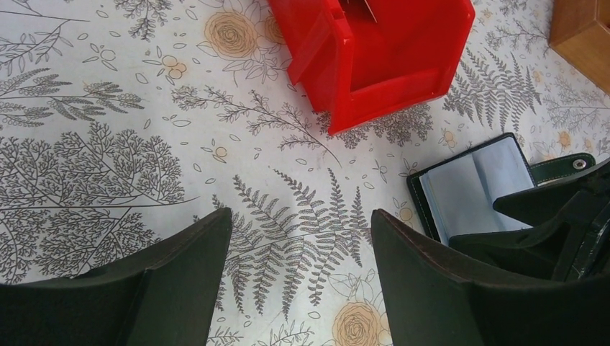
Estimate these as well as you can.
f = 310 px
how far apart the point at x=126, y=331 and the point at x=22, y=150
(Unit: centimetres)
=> ~17.1 cm
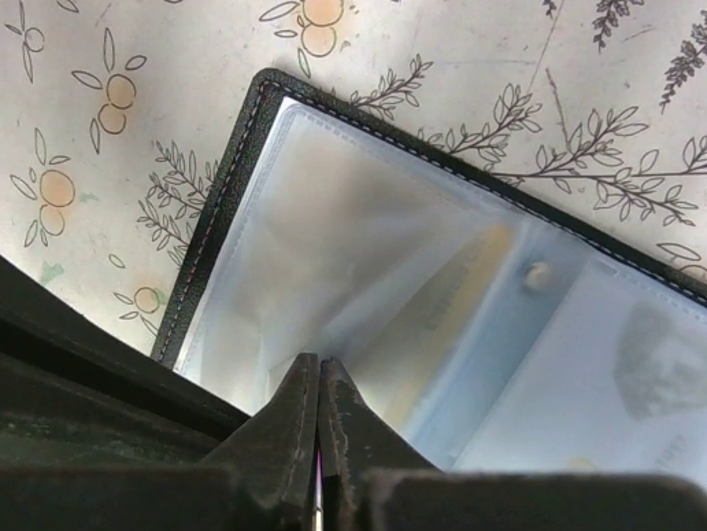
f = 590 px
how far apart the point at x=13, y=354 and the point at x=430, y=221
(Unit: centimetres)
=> ~9.2 cm
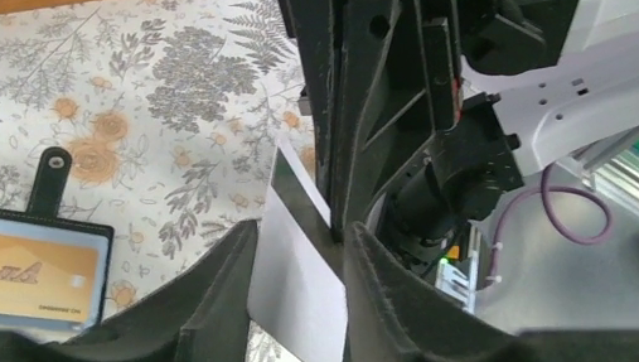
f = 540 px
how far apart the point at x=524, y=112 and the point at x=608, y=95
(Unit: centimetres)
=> ~6.1 cm
